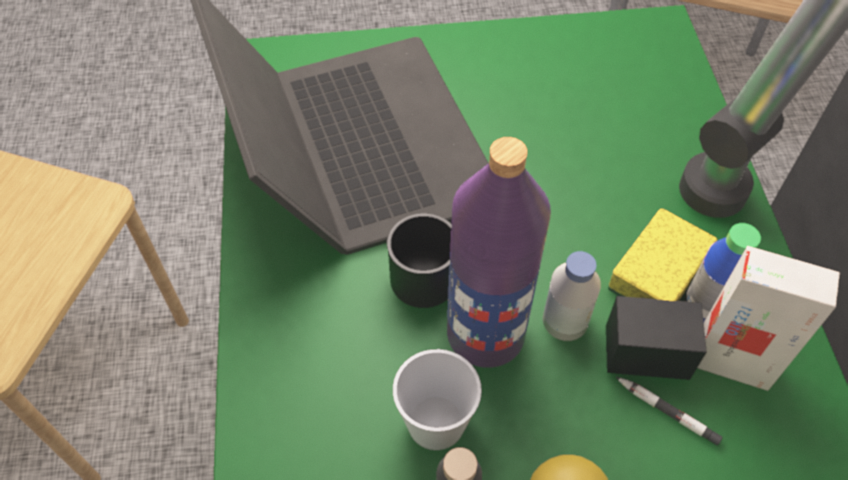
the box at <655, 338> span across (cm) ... 10.0
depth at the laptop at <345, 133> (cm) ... 108.9
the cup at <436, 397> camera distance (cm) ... 89.0
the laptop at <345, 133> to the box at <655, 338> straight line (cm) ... 47.5
